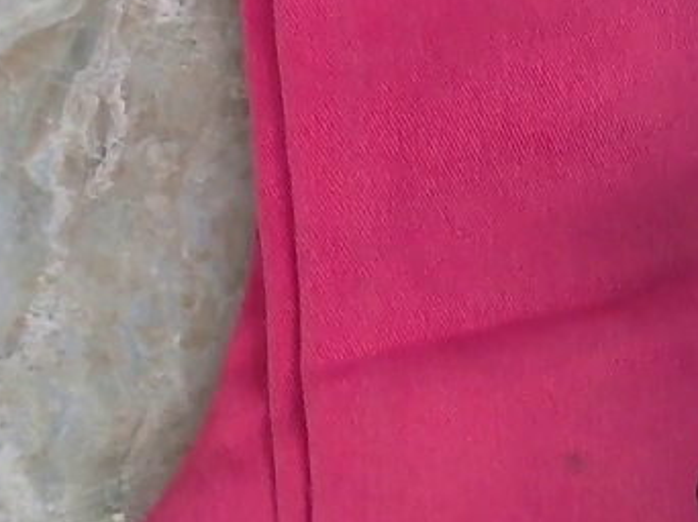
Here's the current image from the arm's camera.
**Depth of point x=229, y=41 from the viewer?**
I'd say 0.230m.

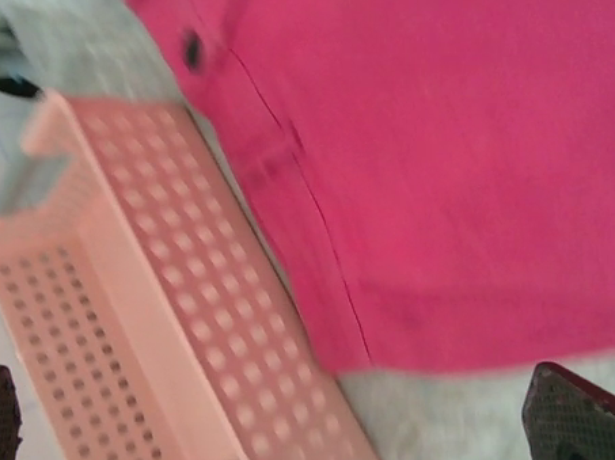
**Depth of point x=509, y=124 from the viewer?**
I'd say 0.204m.

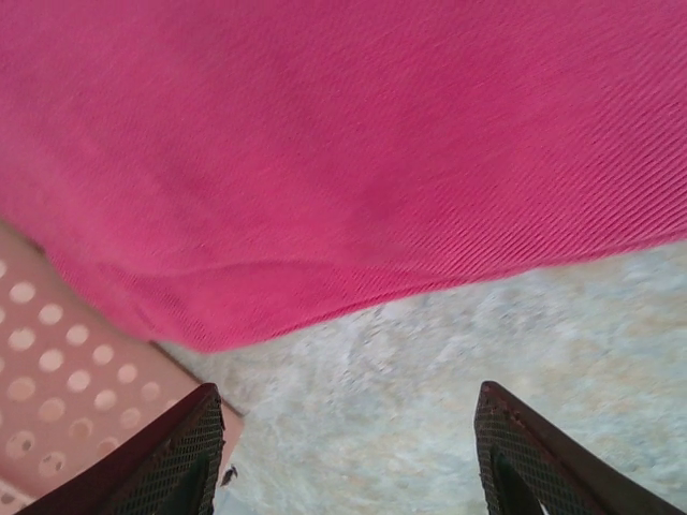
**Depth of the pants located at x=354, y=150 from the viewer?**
I'd say 0.110m.

